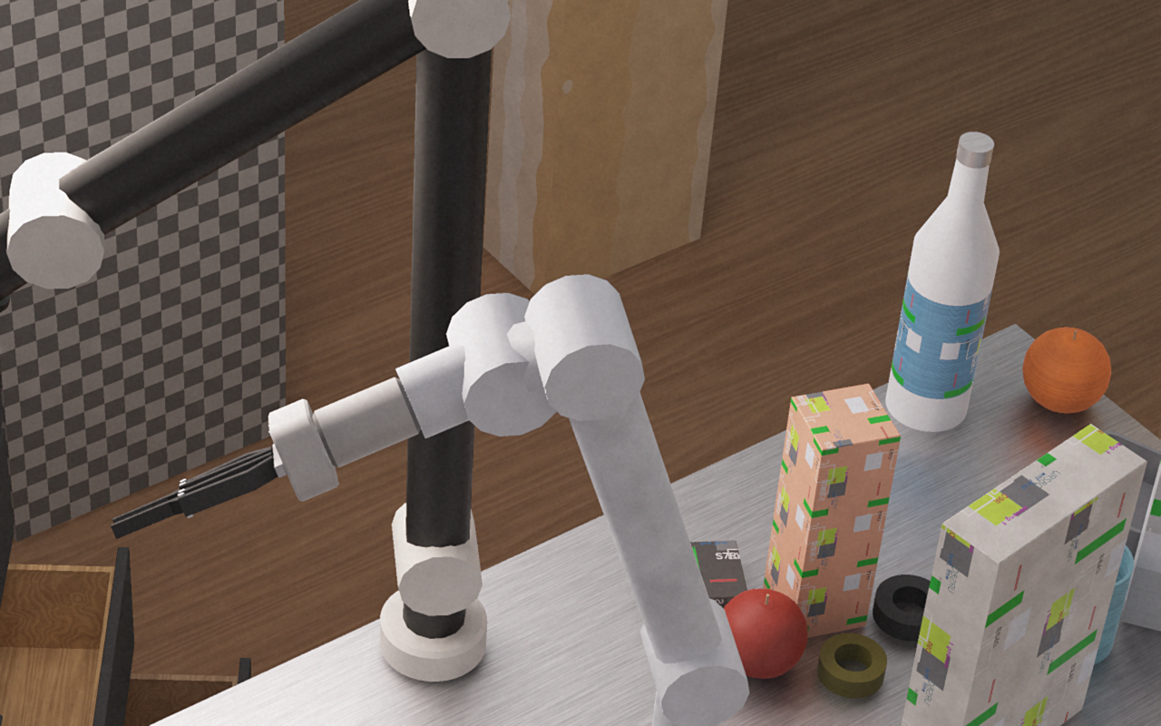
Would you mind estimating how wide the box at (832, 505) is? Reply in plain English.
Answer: Close to 0.3 ft.
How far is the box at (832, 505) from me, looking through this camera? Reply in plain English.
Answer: Approximately 7.5 ft.
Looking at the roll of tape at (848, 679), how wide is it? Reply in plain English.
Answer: 0.2 ft, roughly.
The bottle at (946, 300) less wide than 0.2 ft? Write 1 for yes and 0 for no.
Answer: 0
